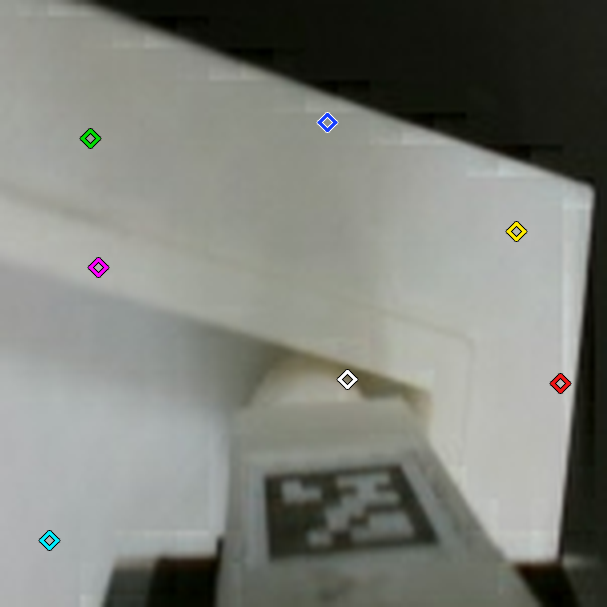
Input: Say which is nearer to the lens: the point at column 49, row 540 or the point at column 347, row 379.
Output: The point at column 347, row 379.
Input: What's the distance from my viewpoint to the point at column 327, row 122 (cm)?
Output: 11.6 cm.
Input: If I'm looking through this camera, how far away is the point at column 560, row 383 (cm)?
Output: 12.3 cm.
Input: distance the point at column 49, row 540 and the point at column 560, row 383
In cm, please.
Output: 11.1 cm.
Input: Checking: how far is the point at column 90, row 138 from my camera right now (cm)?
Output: 11.3 cm.
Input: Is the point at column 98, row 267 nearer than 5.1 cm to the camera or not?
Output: No.
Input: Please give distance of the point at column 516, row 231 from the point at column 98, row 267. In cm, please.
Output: 7.8 cm.
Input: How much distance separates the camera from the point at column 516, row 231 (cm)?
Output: 12.0 cm.
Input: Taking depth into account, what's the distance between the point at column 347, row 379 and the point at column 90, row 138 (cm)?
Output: 5.4 cm.
